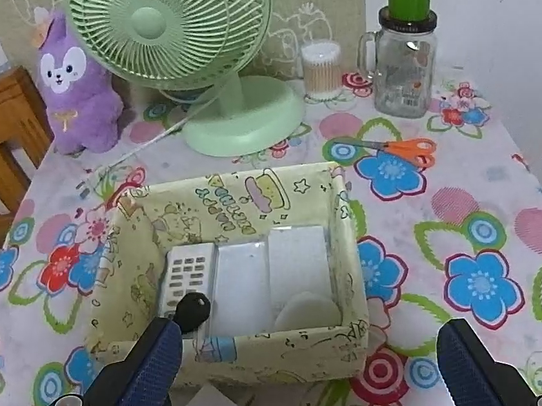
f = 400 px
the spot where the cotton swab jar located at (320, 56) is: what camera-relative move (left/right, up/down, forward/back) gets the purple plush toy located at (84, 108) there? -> Right: 33.6 cm / up: 6.3 cm / forward: 2.0 cm
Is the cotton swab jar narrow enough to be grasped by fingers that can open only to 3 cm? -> No
